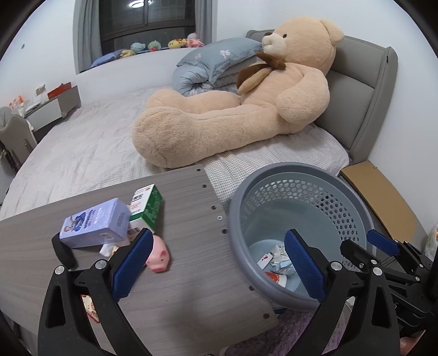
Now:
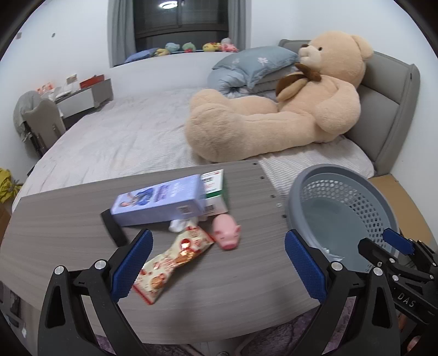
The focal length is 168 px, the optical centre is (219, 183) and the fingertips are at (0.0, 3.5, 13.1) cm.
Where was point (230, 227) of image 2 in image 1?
[156, 251]
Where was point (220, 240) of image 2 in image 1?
[148, 264]
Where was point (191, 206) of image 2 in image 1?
[110, 233]
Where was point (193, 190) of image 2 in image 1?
[109, 217]
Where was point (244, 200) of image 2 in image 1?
[182, 215]
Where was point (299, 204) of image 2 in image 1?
[239, 216]
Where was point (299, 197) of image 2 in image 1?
[243, 206]
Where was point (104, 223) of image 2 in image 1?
[54, 248]
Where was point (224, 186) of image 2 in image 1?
[150, 205]
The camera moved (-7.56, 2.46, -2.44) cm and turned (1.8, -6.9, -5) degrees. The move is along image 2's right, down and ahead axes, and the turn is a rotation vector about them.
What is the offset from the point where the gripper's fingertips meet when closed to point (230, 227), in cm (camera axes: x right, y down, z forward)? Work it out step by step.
In image 1: (156, 251)
Lens distortion: too large to triangulate
Estimated depth ≈ 21.0 cm
Right of the camera ≈ 1.5 cm
Down from the camera ≈ 5.7 cm
Offset = (right, down, depth) - fingertips = (1.5, 5.7, 21.0) - (0.0, 3.5, 13.1) = (1.5, 2.2, 7.9) cm
Between the fingers? no
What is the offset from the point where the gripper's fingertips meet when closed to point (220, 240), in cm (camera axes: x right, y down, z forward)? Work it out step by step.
In image 1: (148, 264)
Lens distortion: too large to triangulate
Estimated depth ≈ 20.5 cm
Right of the camera ≈ 0.2 cm
Down from the camera ≈ 7.2 cm
Offset = (right, down, depth) - fingertips = (0.2, 7.2, 20.5) - (0.0, 3.5, 13.1) = (0.2, 3.7, 7.4) cm
Between the fingers? no
